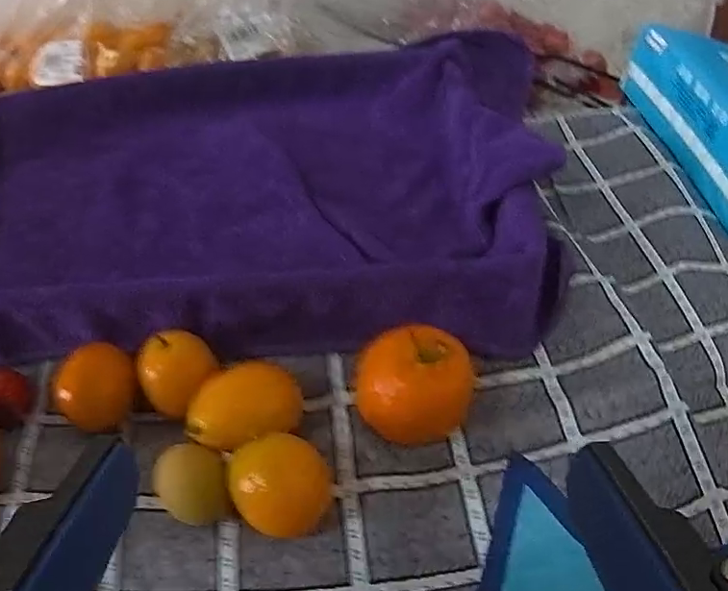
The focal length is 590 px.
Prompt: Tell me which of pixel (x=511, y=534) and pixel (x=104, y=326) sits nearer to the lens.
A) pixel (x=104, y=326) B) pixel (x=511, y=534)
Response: B) pixel (x=511, y=534)

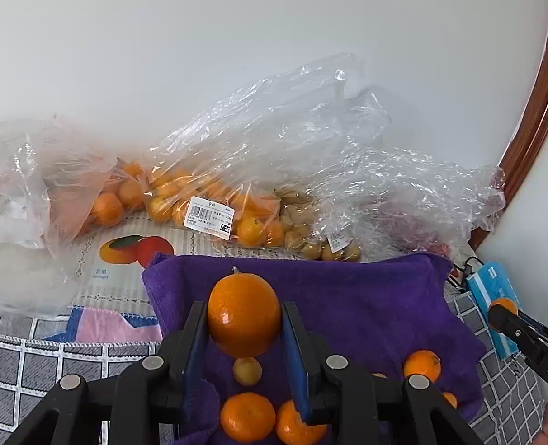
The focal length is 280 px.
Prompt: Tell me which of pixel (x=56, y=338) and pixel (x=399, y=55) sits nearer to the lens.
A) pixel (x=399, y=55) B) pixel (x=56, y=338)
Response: B) pixel (x=56, y=338)

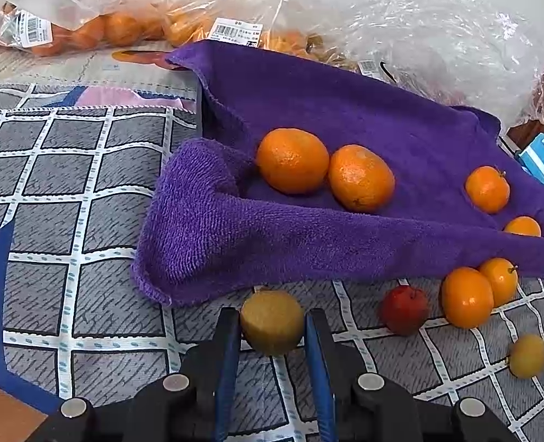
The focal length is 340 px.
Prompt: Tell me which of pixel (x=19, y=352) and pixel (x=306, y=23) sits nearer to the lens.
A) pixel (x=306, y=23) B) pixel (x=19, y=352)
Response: B) pixel (x=19, y=352)

